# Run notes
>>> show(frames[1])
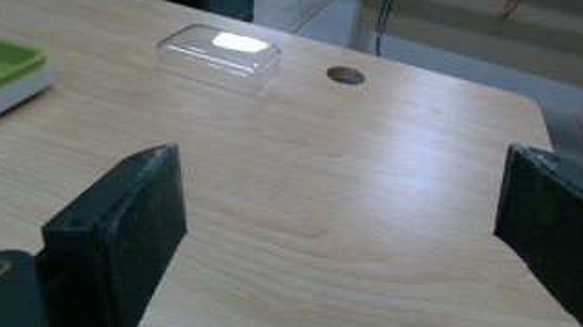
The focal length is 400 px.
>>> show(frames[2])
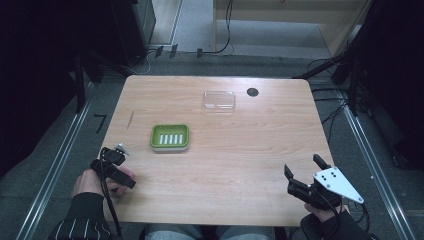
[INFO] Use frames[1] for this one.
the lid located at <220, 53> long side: 132 millimetres
